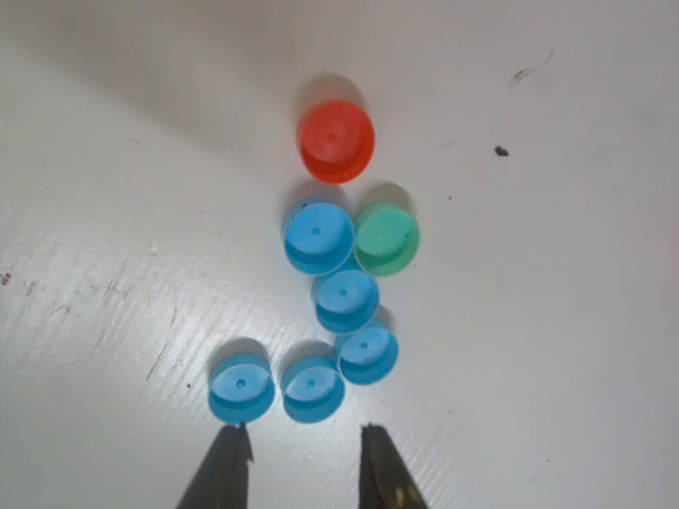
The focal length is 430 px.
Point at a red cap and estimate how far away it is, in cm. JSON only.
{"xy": [334, 131], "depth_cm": 14.7}
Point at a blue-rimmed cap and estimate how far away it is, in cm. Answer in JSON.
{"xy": [240, 379], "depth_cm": 17.0}
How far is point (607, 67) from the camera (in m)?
0.168
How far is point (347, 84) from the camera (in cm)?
14.6
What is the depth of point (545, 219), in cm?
18.3
